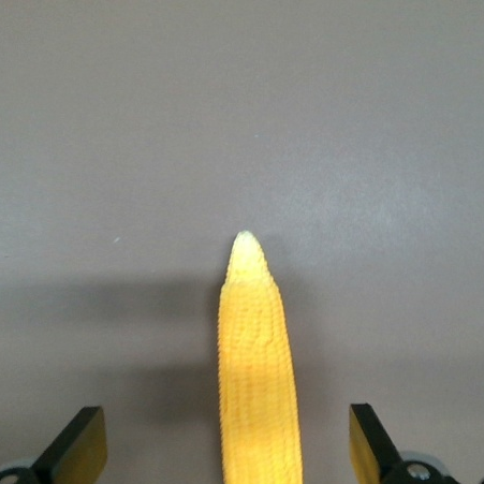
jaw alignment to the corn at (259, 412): 1 centimeter right, 4 centimeters down.
